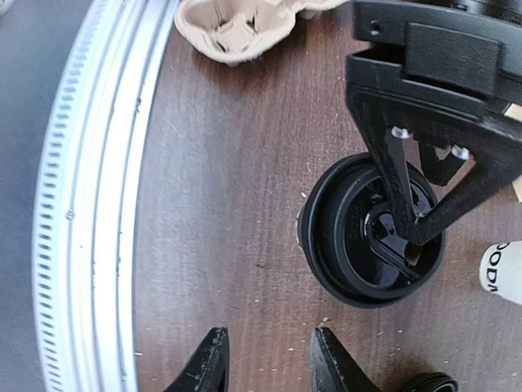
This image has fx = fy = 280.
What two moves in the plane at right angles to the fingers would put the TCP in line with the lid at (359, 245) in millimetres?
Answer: 44mm to the right and 12mm up.
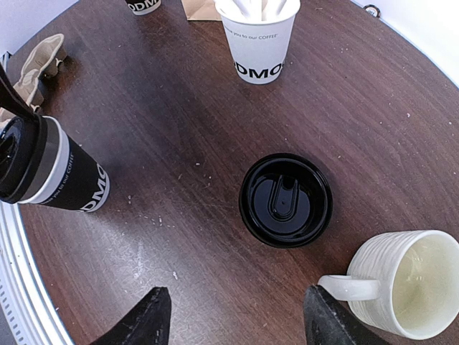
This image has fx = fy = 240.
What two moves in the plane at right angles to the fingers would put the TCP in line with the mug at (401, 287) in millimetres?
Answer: 179mm to the right and 107mm down.
